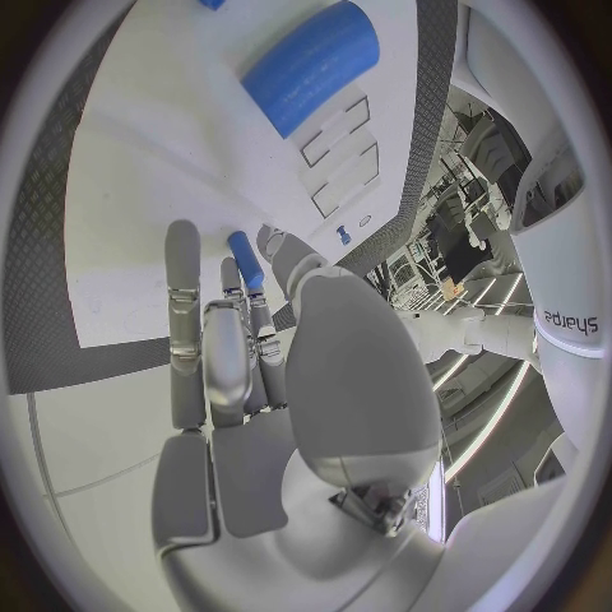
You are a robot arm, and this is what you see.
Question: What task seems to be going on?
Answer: A robot hand seems to be handling a small blue cylinder over a white work surface.

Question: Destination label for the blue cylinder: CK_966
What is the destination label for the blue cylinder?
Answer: The blue cylinder's destination label is CK_966.

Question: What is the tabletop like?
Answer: White with a dark textured border

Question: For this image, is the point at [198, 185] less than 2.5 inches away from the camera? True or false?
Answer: False.

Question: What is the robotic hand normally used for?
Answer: It is normally used for grasping and manipulating objects.

